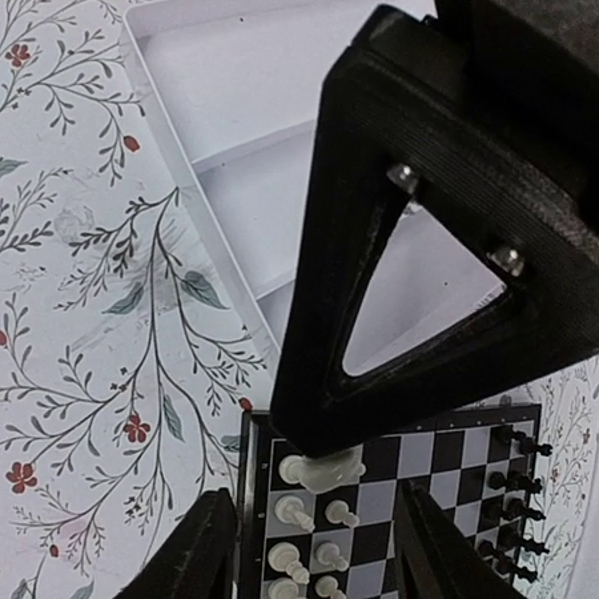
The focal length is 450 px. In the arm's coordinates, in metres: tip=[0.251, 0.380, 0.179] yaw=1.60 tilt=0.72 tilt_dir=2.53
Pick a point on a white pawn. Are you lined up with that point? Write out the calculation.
White pawn: at (329, 555)
Where the gripper would land if lowered straight down: (172, 404)
Error right in the image ≈ 0.089 m
Error up in the image ≈ -0.107 m
Image right, in the arm's axes = (cos(yaw), sin(yaw)) = (cos(1.60), sin(1.60)) = (-0.029, 1.000)
Image up, in the arm's axes = (-sin(yaw), cos(yaw)) = (-1.000, -0.029)
Move = error right × image right + error up × image up = 0.089 × (-0.029, 1.000) + (-0.107) × (-1.000, -0.029) = (0.104, 0.092) m
Goal = tip + move = (0.251, 0.380) + (0.104, 0.092) = (0.355, 0.472) m
Distance to move = √(0.104² + 0.092²) = 0.139 m
Lined up (within 0.02 m)? 0.139 ≥ 0.02, so no
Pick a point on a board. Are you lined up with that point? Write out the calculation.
Board: at (447, 453)
Where the gripper would land if lowered straight down: (172, 404)
Error right in the image ≈ 0.194 m
Error up in the image ≈ -0.055 m
Image right, in the arm's axes = (cos(yaw), sin(yaw)) = (cos(1.60), sin(1.60)) = (-0.029, 1.000)
Image up, in the arm's axes = (-sin(yaw), cos(yaw)) = (-1.000, -0.029)
Move = error right × image right + error up × image up = 0.194 × (-0.029, 1.000) + (-0.055) × (-1.000, -0.029) = (0.049, 0.196) m
Goal = tip + move = (0.251, 0.380) + (0.049, 0.196) = (0.300, 0.576) m
Distance to move = √(0.049² + 0.196²) = 0.202 m
Lined up (within 0.02 m)? 0.202 ≥ 0.02, so no
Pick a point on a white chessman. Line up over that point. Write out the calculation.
White chessman: at (292, 513)
Where the gripper would land if lowered straight down: (172, 404)
Error right in the image ≈ 0.064 m
Error up in the image ≈ -0.069 m
Image right, in the arm's axes = (cos(yaw), sin(yaw)) = (cos(1.60), sin(1.60)) = (-0.029, 1.000)
Image up, in the arm's axes = (-sin(yaw), cos(yaw)) = (-1.000, -0.029)
Move = error right × image right + error up × image up = 0.064 × (-0.029, 1.000) + (-0.069) × (-1.000, -0.029) = (0.067, 0.066) m
Goal = tip + move = (0.251, 0.380) + (0.067, 0.066) = (0.318, 0.446) m
Distance to move = √(0.067² + 0.066²) = 0.094 m
Lined up before moving (within 0.02 m)? 0.094 ≥ 0.02, so no
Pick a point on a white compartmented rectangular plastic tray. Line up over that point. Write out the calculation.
White compartmented rectangular plastic tray: at (229, 65)
Where the gripper would land if lowered straight down: (172, 404)
Error right in the image ≈ 0.030 m
Error up in the image ≈ 0.212 m
Image right, in the arm's axes = (cos(yaw), sin(yaw)) = (cos(1.60), sin(1.60)) = (-0.029, 1.000)
Image up, in the arm's axes = (-sin(yaw), cos(yaw)) = (-1.000, -0.029)
Move = error right × image right + error up × image up = 0.030 × (-0.029, 1.000) + 0.212 × (-1.000, -0.029) = (-0.213, 0.024) m
Goal = tip + move = (0.251, 0.380) + (-0.213, 0.024) = (0.038, 0.404) m
Distance to move = √((-0.213)² + 0.024²) = 0.214 m
Lined up before moving (within 0.02 m)? 0.214 ≥ 0.02, so no
